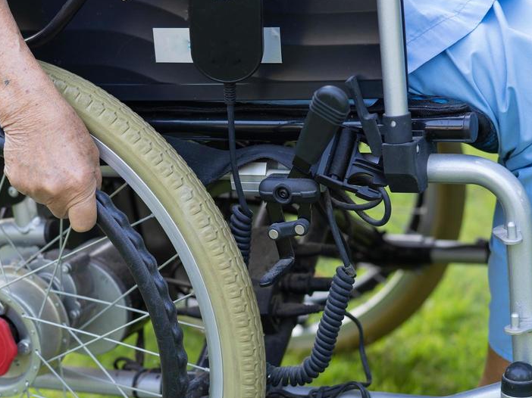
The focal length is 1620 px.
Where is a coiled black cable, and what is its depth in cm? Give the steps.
Pixel: (323, 334)
Opposite edges: (292, 386), (355, 267)
Span in pixels = √((355 − 292)² + (386 − 267)²) = 135 px
Actual span ≈ 14.6 cm
Depth = focal length × actual span ÷ span in pixels = 1620 × 14.6 ÷ 135 = 175.2 cm
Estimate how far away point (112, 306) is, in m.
1.902
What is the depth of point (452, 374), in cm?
242.7
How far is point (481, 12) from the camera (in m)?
1.744
